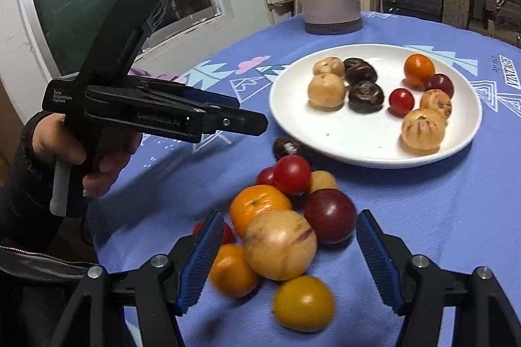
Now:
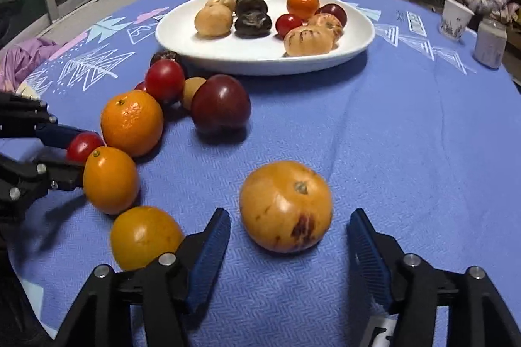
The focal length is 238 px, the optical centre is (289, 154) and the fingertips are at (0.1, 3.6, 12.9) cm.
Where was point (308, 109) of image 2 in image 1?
[420, 207]
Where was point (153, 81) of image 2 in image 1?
[282, 179]
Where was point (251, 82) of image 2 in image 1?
[370, 172]
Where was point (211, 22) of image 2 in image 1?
[326, 96]
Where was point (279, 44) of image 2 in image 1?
[393, 123]
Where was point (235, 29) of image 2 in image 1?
[348, 100]
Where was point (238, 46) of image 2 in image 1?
[354, 126]
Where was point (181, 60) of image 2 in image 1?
[304, 150]
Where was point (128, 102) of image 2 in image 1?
[262, 204]
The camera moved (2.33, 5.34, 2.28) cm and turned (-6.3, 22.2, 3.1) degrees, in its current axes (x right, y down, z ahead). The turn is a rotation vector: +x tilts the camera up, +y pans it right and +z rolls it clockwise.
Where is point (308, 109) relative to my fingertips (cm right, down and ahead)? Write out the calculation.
In image 1: (420, 207)
Lens distortion: too large to triangulate
Depth by eye ≈ 18.3 cm
Right of the camera = (x - centre x) × depth / focal length = (308 - 289) × 18.3 / 238 = 1.5 cm
Down from the camera = (y - centre y) × depth / focal length = (109 - 154) × 18.3 / 238 = -3.5 cm
From the fingertips = (right, down, depth) - fingertips = (1.5, -3.5, 18.3) - (0.1, 3.6, 12.9) = (1.4, -7.1, 5.4) cm
Between the fingers? no
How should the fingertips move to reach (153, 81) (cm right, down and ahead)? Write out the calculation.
In image 1: (282, 179)
Lens distortion: too large to triangulate
Depth by eye ≈ 13.8 cm
Right of the camera ≈ -9.3 cm
Down from the camera ≈ -5.0 cm
From the fingertips = (right, down, depth) - fingertips = (-9.3, -5.0, 13.8) - (0.1, 3.6, 12.9) = (-9.4, -8.6, 0.9) cm
Between the fingers? no
